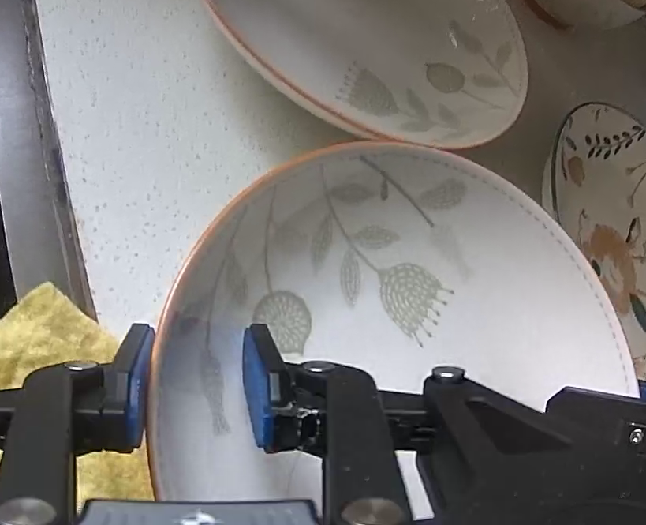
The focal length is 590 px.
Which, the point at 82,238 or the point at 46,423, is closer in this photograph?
the point at 46,423

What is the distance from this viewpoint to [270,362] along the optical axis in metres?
0.12

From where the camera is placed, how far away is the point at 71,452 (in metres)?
0.07

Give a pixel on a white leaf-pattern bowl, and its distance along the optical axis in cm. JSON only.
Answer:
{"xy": [392, 275], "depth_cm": 20.6}

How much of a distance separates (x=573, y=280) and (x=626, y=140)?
169mm

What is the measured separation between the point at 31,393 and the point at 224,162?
149 mm

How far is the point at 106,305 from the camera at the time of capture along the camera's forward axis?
0.604ft

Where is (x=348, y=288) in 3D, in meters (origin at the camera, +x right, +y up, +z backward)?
(0.009, -0.009, -0.198)

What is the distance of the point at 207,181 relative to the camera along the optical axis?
217 mm

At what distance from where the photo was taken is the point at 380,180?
0.644 feet

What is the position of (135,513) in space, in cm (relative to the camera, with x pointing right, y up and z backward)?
(-2.0, -2.9, -6.1)

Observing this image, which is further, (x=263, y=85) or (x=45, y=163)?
(x=263, y=85)

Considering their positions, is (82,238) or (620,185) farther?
(620,185)

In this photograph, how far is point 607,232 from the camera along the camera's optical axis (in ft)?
0.99

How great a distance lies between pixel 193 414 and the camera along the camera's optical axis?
0.482ft

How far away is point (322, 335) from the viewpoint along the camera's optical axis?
7.53 inches

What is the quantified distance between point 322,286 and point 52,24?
0.499 ft

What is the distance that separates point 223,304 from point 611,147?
27.3 cm

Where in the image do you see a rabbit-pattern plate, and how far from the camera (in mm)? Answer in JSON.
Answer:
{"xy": [636, 243], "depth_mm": 314}
